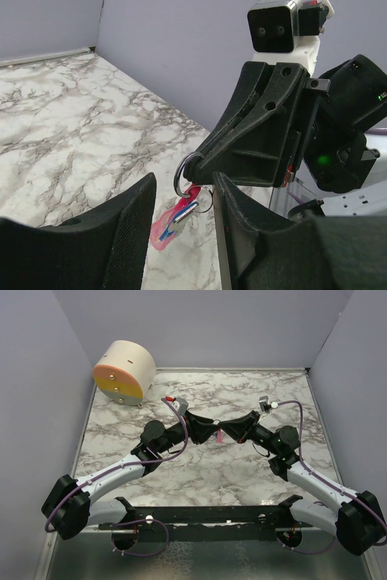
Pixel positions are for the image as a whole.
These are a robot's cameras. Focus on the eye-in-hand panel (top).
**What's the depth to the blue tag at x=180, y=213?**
About 6.0 inches from the camera.

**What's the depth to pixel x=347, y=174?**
About 10.8 inches from the camera.

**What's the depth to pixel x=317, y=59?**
About 23.5 inches from the camera.

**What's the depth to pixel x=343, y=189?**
About 11.4 inches from the camera.

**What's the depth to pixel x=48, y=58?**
About 25.6 inches from the camera.

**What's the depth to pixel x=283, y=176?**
About 7.7 inches from the camera.

